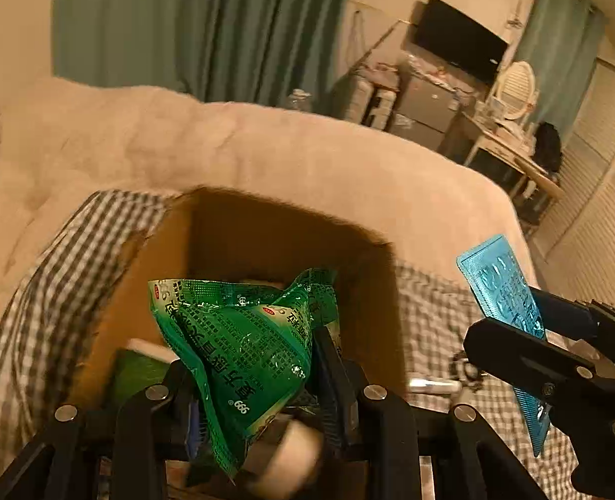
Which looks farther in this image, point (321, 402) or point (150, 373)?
point (150, 373)

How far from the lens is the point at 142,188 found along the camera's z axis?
444 mm

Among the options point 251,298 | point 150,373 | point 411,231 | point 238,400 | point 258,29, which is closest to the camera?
point 238,400

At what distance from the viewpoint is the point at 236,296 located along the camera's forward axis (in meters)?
0.10

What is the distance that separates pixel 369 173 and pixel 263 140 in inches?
8.06

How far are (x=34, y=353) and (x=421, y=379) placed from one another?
45.8 centimetres

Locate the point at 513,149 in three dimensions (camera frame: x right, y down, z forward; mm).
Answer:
(1533, -720, 1807)

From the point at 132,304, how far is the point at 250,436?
178 millimetres

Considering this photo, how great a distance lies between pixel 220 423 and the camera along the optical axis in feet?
0.27

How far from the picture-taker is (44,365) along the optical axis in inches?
7.96

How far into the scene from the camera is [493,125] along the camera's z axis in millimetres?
1880

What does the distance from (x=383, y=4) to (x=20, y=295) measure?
94.04 inches

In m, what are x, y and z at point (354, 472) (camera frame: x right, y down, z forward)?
(0.049, 0.192, 0.218)

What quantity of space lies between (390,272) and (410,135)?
6.242 ft

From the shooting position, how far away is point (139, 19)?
92.7 centimetres

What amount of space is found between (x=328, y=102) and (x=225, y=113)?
1.74m

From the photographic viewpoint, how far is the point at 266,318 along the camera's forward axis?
0.10 m

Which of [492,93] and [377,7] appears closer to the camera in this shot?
[377,7]

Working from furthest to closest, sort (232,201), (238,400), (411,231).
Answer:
(411,231)
(232,201)
(238,400)

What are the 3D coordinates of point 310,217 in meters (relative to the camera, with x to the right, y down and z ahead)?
(0.003, -0.032, 0.308)

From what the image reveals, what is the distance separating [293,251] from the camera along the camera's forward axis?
339 millimetres

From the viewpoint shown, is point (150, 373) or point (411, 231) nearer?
point (150, 373)

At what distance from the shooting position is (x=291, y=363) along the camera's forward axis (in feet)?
0.31
